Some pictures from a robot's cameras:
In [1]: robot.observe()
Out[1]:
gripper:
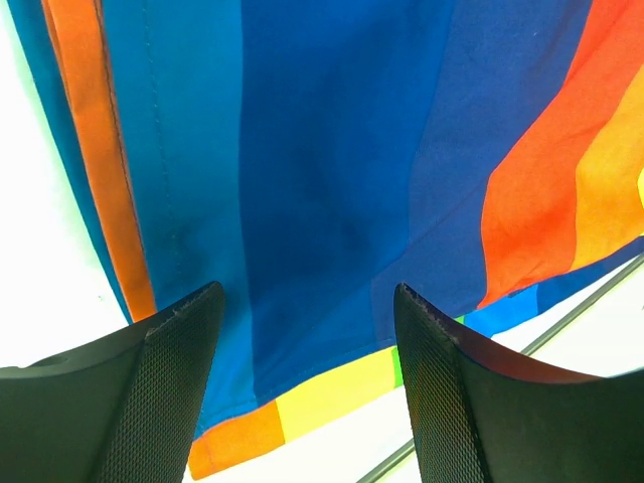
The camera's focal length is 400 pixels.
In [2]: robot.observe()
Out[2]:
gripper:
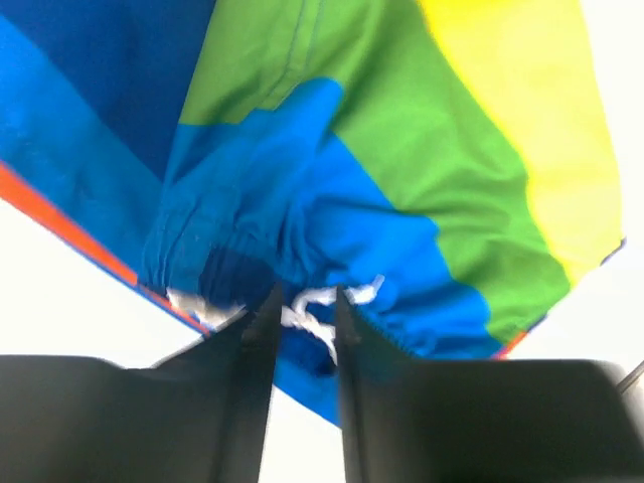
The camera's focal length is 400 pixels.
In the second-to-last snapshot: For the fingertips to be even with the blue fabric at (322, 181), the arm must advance three centimetres.
